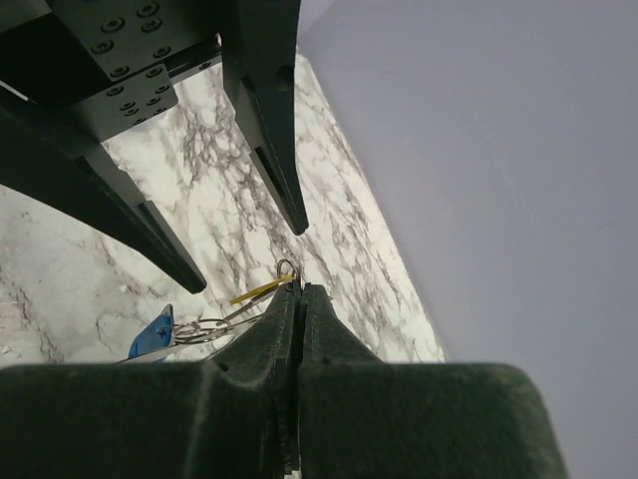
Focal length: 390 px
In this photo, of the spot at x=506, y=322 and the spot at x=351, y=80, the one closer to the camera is the spot at x=506, y=322.
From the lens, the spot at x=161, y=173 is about 440 mm away.
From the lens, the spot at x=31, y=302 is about 296 mm away.
